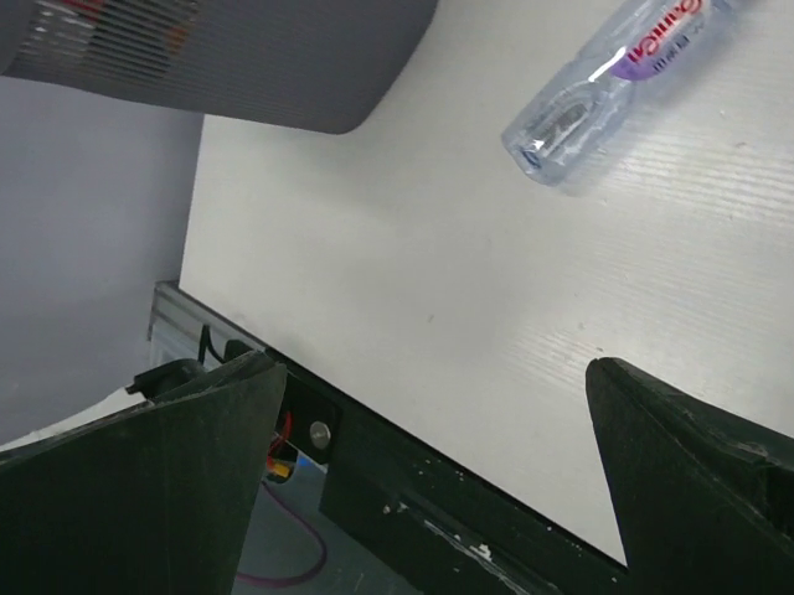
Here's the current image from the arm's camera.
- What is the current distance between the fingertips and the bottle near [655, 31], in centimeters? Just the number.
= 27.2
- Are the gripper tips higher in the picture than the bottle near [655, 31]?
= no
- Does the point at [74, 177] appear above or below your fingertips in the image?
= above
